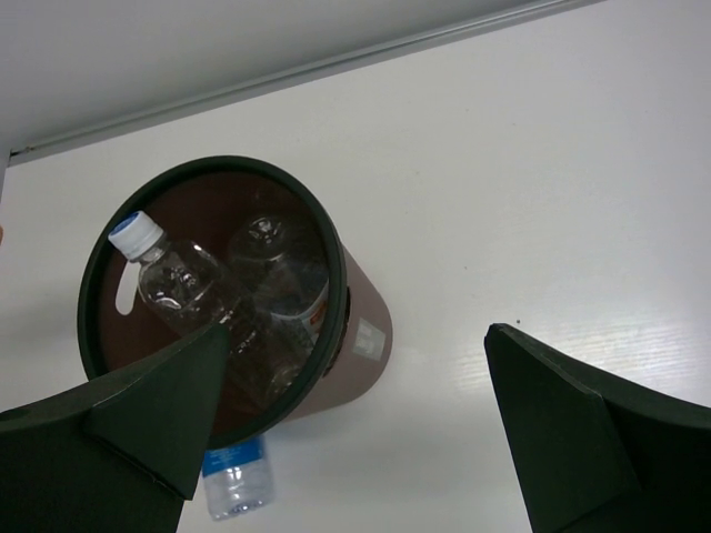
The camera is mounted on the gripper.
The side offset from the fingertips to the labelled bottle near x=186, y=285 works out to 12.4 centimetres to the left.
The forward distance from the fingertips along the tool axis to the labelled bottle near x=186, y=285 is 11.8 centimetres.
